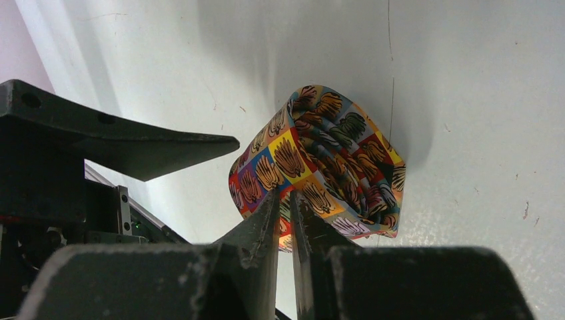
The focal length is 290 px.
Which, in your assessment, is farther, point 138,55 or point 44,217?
point 138,55

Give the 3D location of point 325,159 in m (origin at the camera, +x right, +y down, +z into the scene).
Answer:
(0.023, -0.001, 0.164)

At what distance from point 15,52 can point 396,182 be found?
0.724 meters

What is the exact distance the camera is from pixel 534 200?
0.421 ft

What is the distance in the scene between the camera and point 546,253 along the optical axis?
13.4cm

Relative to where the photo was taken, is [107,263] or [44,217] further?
[44,217]

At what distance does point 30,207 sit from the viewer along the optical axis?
131mm

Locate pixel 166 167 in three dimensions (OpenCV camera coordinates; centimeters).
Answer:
(-8.3, 0.5, 20.1)

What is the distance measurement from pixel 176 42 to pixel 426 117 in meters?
0.214

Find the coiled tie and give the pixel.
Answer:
(326, 160)

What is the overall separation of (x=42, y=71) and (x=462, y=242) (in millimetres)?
762

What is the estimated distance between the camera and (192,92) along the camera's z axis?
26.6cm

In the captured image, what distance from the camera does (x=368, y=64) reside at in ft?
0.496

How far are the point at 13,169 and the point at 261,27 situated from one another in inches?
5.98

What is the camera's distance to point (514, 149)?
0.410 ft

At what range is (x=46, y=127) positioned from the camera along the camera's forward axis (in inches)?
5.30

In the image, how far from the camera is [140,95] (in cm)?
33.6

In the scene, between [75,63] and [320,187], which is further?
[75,63]
